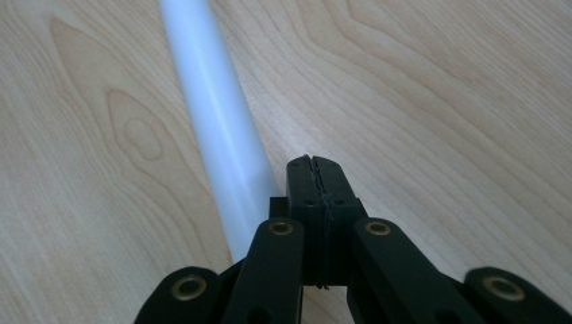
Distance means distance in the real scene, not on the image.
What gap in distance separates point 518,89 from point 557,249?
7.2 centimetres

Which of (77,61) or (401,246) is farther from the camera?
(77,61)

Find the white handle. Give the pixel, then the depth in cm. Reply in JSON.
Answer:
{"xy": [215, 115], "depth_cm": 12.4}

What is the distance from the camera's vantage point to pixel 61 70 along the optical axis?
0.147 m

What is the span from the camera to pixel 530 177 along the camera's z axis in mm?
126

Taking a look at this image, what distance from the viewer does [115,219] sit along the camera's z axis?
0.127 meters

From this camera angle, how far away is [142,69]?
0.146 m

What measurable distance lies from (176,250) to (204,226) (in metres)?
0.015

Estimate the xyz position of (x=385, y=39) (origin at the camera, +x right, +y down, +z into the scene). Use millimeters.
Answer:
(50, -61, 146)

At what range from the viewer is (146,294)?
0.391 feet

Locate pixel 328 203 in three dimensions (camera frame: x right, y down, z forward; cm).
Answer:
(1.2, 1.1, 7.9)

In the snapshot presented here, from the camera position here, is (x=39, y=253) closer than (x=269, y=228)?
No

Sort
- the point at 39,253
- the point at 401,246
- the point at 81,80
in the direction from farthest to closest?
the point at 81,80 > the point at 39,253 > the point at 401,246

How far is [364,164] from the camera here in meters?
0.130

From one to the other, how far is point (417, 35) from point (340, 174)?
0.324 feet

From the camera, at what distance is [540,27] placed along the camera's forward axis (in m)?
0.145

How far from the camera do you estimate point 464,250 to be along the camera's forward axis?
0.120 m

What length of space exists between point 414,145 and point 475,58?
0.182ft
